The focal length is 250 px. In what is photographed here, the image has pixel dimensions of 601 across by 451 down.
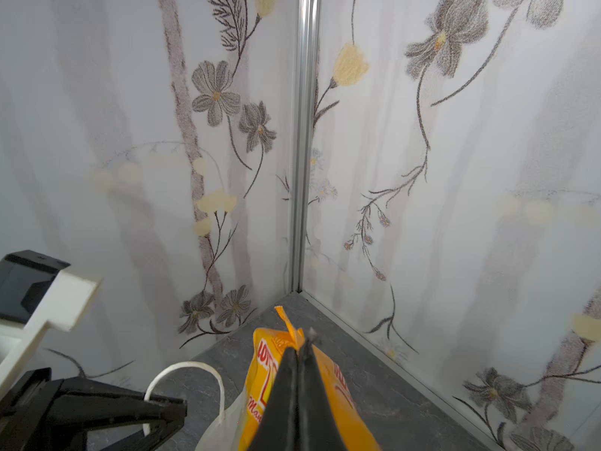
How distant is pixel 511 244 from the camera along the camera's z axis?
1.330 ft

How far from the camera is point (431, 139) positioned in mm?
435

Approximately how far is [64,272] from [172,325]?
0.469 meters

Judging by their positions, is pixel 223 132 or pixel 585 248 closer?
pixel 585 248

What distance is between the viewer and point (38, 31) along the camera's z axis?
0.279 metres

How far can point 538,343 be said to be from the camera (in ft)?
1.370

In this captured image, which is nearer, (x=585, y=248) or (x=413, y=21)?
(x=585, y=248)

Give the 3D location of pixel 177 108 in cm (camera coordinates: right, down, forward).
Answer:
(-20.3, -18.1, 40.9)

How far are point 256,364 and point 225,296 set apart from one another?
0.551 meters

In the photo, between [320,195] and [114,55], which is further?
[320,195]

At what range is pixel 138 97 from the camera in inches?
14.46

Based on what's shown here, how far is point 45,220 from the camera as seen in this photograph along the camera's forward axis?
1.135ft

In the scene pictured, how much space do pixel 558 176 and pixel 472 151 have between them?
0.106 metres

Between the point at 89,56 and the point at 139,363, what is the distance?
20.58 inches

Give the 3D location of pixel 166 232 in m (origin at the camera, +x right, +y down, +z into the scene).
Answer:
(-0.252, 0.012, 0.474)

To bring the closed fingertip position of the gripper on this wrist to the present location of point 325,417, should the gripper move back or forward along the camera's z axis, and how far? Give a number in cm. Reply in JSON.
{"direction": "back", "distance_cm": 3.2}

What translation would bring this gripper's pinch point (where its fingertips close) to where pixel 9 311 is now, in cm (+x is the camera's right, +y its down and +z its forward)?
(-15.3, -0.5, 3.9)

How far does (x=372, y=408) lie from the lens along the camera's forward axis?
1.697 ft

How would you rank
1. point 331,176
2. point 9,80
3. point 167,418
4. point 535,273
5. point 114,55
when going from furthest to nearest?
point 331,176 → point 535,273 → point 114,55 → point 9,80 → point 167,418

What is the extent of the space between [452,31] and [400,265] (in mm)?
391

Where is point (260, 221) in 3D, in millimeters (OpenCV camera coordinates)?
(-98, -11, 632)

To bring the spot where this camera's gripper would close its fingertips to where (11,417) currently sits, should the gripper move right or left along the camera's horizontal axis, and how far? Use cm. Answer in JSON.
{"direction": "left", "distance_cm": 15.2}

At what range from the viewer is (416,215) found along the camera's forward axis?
49.4 cm

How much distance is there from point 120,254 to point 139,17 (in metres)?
0.337

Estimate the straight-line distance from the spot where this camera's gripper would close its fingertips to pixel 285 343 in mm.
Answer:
19

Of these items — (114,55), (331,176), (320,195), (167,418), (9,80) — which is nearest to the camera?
(167,418)

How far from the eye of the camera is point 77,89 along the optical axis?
0.319 meters
